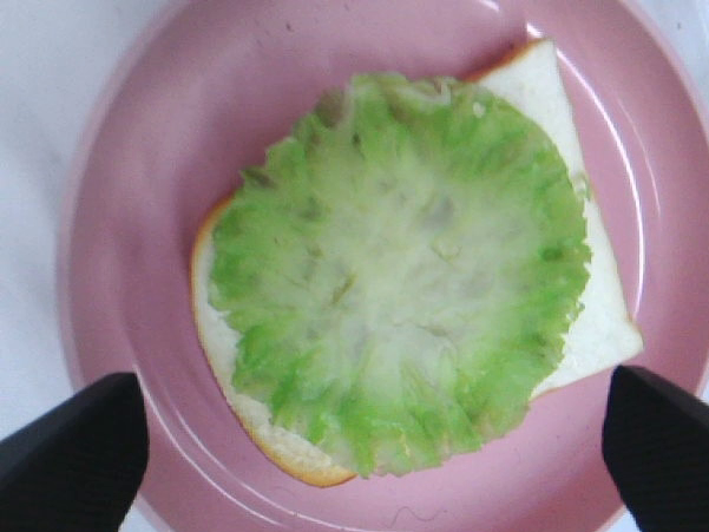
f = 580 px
Q1. Pushing the bread at 602,339 rightward: does that bring it nearer the image centre?
A1. No

Q2. If the two vertical halves of the frame changed places, would the part of the plate at 218,79 be found to the right of the centre line?
A2. Yes

Q3. If this photo were mirrored side-to-side, on which side of centre would the plate at 218,79 be: right or left?
A3. Right

